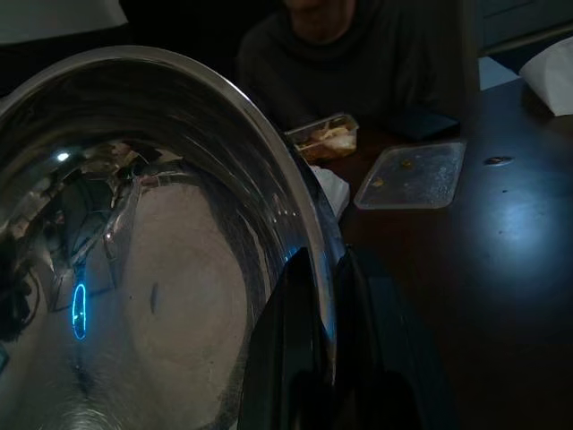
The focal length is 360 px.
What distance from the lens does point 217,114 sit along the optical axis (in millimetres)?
109

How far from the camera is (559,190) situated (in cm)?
33.0

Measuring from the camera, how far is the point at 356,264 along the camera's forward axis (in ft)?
0.269

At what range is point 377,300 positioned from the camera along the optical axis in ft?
0.241

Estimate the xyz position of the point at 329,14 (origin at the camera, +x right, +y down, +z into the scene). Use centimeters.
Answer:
(9.4, -39.6, 73.7)

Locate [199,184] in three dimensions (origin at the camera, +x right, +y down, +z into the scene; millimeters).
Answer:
(-33, -9, 140)

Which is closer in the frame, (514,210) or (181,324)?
(181,324)

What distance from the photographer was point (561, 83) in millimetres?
442

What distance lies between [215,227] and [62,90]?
7.1 centimetres

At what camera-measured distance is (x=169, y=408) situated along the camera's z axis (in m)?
0.129

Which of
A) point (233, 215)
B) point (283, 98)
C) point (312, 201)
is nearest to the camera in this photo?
point (312, 201)

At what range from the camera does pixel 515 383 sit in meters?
0.204

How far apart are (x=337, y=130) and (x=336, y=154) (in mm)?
58

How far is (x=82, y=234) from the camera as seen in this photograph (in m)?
0.155

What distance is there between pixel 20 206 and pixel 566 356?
290mm

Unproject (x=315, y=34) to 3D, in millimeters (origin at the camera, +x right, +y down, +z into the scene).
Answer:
(68, -373, 774)

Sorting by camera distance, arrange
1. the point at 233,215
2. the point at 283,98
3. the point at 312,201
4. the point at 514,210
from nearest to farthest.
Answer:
1. the point at 312,201
2. the point at 233,215
3. the point at 514,210
4. the point at 283,98

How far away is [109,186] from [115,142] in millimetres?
19

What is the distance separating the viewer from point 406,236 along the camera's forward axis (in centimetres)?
35.5

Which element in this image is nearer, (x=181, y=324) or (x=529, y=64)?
(x=181, y=324)

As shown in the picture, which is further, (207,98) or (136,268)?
(136,268)

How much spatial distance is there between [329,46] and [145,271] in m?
0.759

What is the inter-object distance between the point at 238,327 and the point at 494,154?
0.410 m
